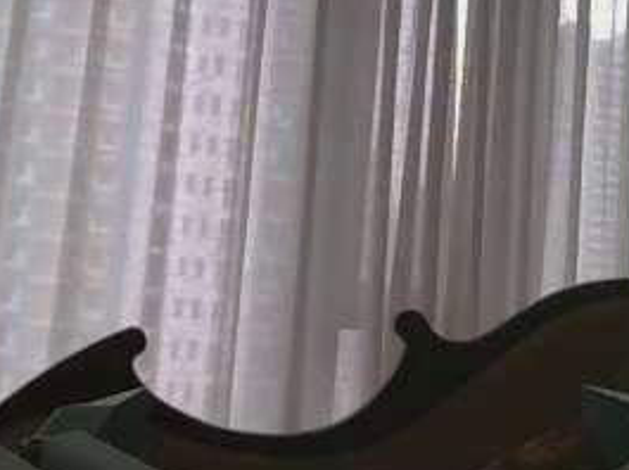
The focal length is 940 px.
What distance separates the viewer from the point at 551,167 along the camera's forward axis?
263.2 centimetres

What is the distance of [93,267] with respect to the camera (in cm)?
237.4

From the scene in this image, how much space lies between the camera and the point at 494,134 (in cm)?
260.2

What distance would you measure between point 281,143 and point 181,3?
452 millimetres

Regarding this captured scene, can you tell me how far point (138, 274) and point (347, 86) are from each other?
2.441 ft

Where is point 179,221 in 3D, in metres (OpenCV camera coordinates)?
(-0.348, -0.038, 2.417)

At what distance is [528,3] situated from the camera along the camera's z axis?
103.90 inches

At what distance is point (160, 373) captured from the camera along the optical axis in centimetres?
237.6

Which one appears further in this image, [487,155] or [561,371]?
[487,155]

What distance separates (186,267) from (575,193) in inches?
43.71

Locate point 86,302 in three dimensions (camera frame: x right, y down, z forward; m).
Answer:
(-0.573, 0.166, 2.368)

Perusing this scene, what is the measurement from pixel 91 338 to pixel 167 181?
43.9 cm

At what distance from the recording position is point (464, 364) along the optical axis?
1929mm

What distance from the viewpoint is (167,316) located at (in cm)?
240.6

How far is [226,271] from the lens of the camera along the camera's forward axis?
2.44 m

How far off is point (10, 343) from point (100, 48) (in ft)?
2.55

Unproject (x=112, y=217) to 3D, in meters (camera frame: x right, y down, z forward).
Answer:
(-0.513, -0.049, 2.386)

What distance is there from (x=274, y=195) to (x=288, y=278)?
8.72 inches

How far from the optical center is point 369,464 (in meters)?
1.83

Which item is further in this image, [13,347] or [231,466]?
[13,347]
